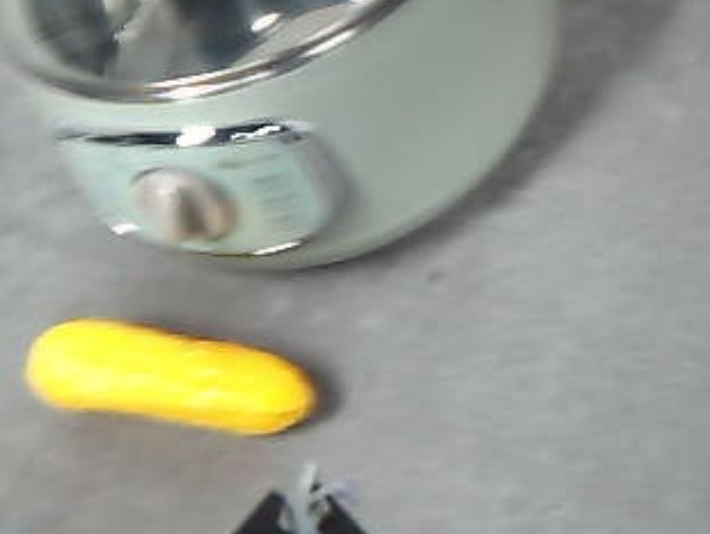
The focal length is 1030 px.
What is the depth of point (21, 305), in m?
0.524
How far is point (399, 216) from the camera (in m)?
0.429
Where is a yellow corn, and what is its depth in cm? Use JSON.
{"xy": [90, 363], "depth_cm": 44.6}
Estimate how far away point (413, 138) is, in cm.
40.2
